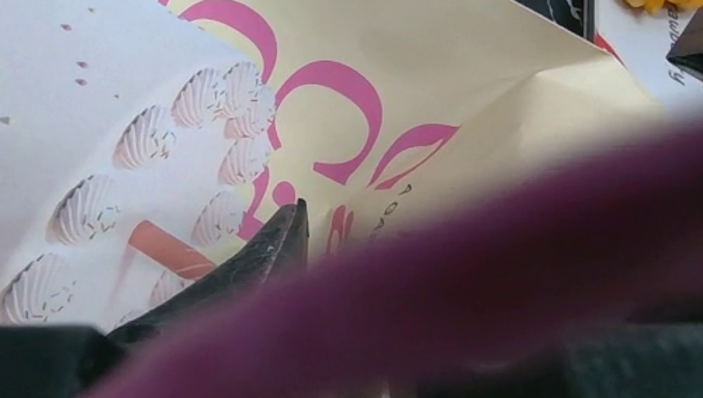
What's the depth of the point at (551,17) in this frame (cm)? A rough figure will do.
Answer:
44 centimeters.
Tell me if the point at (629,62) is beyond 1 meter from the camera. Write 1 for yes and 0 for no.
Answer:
0
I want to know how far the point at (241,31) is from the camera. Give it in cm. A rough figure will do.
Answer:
17 centimeters.
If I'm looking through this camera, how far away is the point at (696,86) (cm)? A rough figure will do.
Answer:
47 centimeters.
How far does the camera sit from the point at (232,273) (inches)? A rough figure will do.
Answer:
4 inches.
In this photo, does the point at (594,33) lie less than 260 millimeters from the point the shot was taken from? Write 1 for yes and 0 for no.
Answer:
0
